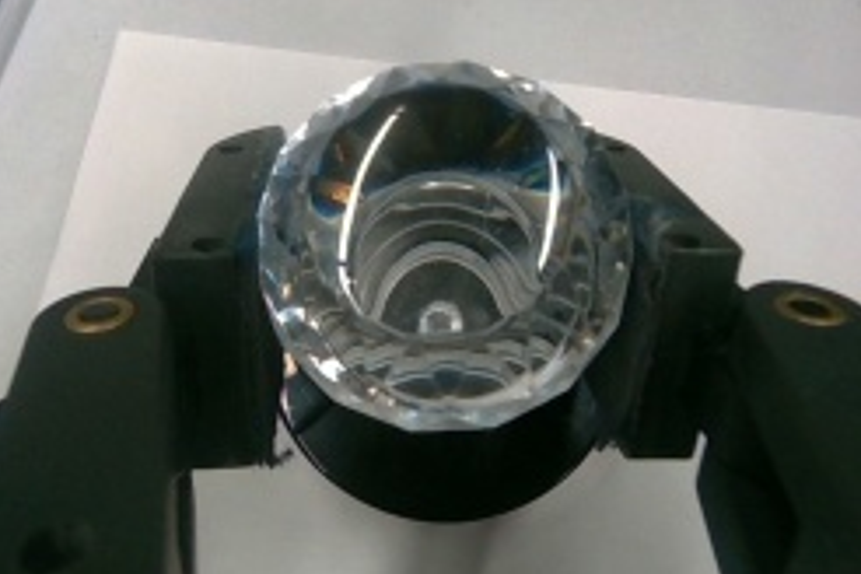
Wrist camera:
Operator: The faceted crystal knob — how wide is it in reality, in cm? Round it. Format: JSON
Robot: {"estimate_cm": 4}
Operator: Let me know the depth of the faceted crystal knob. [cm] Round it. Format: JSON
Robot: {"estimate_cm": 10}
